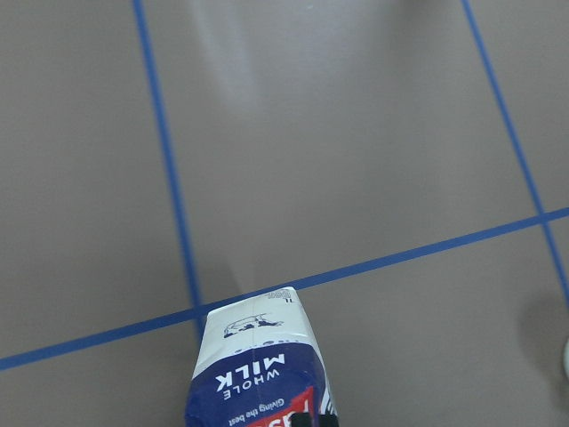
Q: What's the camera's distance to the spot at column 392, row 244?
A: 43.0 cm
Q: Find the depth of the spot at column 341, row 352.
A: 40.4 cm
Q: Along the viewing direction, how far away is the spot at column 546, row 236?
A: 46.0 cm
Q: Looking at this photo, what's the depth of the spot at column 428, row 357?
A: 41.6 cm
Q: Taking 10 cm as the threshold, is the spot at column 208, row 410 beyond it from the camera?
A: Yes
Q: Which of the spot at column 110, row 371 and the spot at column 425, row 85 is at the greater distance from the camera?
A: The spot at column 425, row 85
